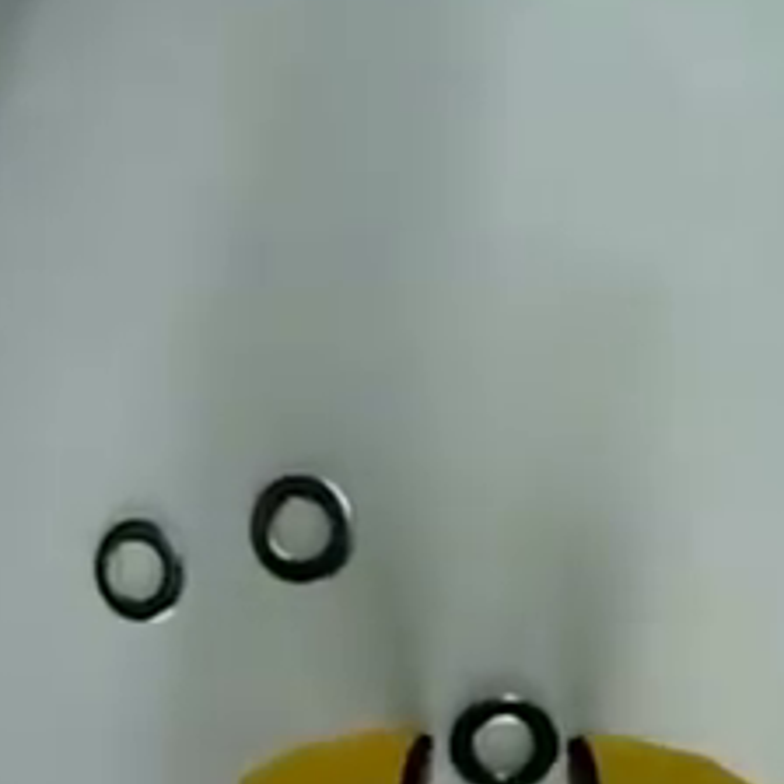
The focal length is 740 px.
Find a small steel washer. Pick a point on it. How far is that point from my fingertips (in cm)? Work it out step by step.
Where the fingertips would meet: at (488, 752), depth ≈ 12.5 cm
Small steel washer: at (295, 488), depth ≈ 12.9 cm
Forward = object depth - fingertip depth = 12.9 - 12.5 = 0.4 cm
Right of the fingertips ≈ -3.4 cm
Down from the fingertips ≈ -4.8 cm
Total distance = √(forward² + right² + down²) = √(0.4² + (-3.4)² + (-4.8)²) = 5.9 cm
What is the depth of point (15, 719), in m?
0.12
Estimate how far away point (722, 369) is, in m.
0.13
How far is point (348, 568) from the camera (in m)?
0.13
